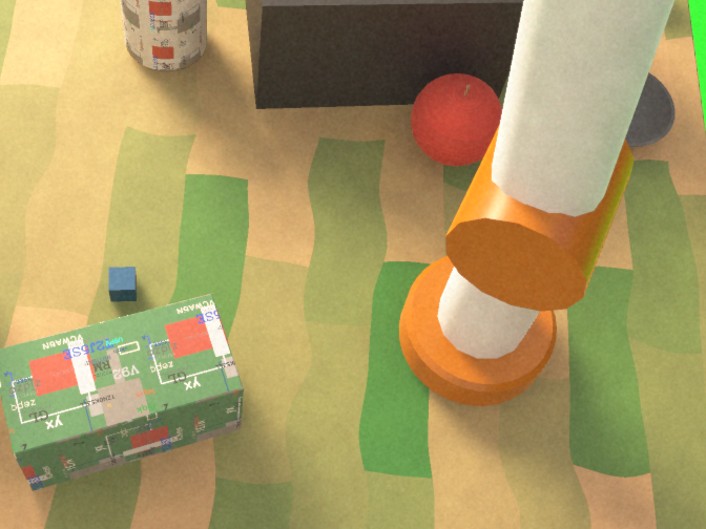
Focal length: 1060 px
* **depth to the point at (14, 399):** 25.0 inches
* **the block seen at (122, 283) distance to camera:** 29.3 inches
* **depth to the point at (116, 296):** 29.5 inches
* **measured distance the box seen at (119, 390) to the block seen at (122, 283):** 4.6 inches
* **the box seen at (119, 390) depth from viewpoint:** 25.4 inches
